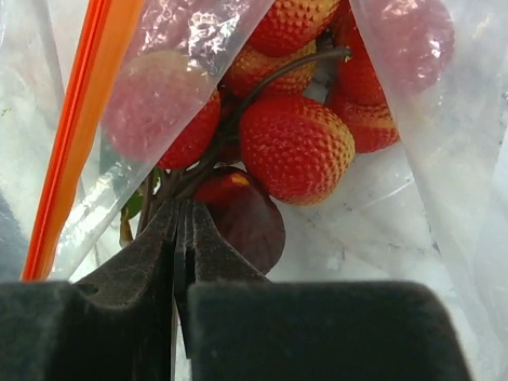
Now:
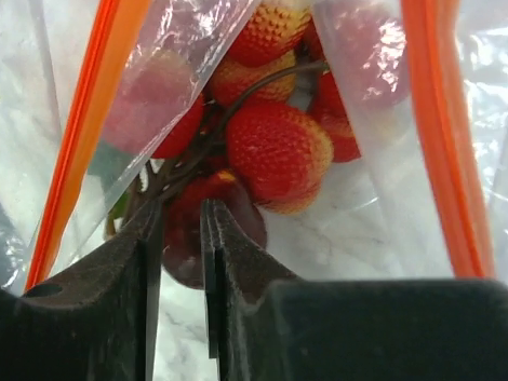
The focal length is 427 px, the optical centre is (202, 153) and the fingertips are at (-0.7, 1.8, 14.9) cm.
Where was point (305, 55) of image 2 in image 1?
[326, 40]
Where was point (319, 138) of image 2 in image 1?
[338, 134]
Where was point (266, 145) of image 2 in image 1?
[278, 144]
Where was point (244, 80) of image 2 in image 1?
[263, 70]
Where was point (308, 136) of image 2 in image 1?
[325, 133]
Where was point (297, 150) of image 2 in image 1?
[313, 149]
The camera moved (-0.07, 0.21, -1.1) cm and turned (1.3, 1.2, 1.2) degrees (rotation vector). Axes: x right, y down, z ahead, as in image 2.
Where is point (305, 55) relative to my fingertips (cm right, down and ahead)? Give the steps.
Same point in image 1: (326, 40)
Lens distortion: small
With the camera's turn undone = (326, 40) rotated by (-1.3, -1.2, -1.2) degrees = (313, 48)
Shift in x = 313 − 305 = 8 px, too small to triangulate
Estimated depth ≈ 18.7 cm
Right of the camera = (x − centre x) × depth ÷ focal length = (305 − 202) × 18.7 ÷ 427 = 4.5 cm
Down from the camera = (y − centre y) × depth ÷ focal length = (55 − 153) × 18.7 ÷ 427 = -4.3 cm
From the fingertips = (right, down, depth) − fingertips = (4.5, -4.3, 18.7) − (-0.7, 1.8, 14.9) = (5.2, -6.1, 3.8) cm
Between the fingers? no
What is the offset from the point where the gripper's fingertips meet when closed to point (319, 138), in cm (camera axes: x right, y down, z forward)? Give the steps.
Same point in image 1: (338, 134)
Lens distortion: small
With the camera's turn undone = (338, 134) rotated by (-1.3, -1.2, -1.2) degrees = (328, 141)
Shift in x = 328 − 319 = 9 px, too small to triangulate
Estimated depth ≈ 17.0 cm
Right of the camera = (x − centre x) × depth ÷ focal length = (319 − 202) × 17.0 ÷ 427 = 4.7 cm
Down from the camera = (y − centre y) × depth ÷ focal length = (138 − 153) × 17.0 ÷ 427 = -0.6 cm
From the fingertips = (right, down, depth) − fingertips = (4.7, -0.6, 17.0) − (-0.7, 1.8, 14.9) = (5.4, -2.4, 2.1) cm
Between the fingers? no
